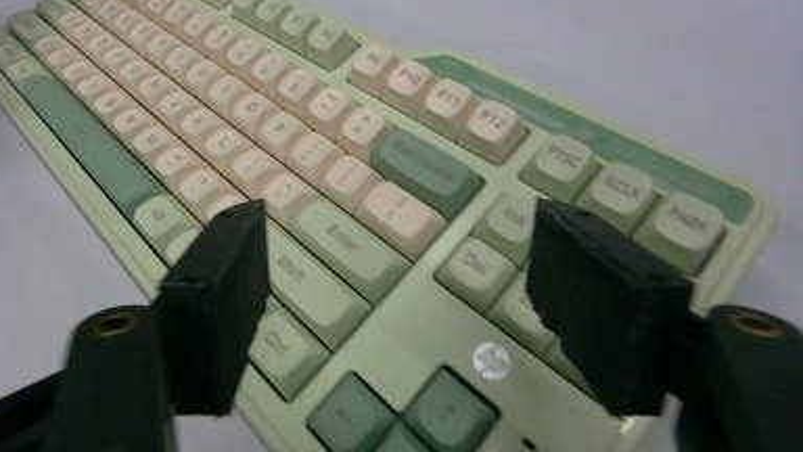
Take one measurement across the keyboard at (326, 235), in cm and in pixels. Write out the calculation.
True size: about 15.2 cm
Edge pixels: (244, 416), (411, 51)
Size in the image = sqrt((411 - 244)^2 + (416 - 51)^2) = 401 px
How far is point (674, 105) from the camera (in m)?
0.197
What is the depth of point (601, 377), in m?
0.074
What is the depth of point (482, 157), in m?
0.161
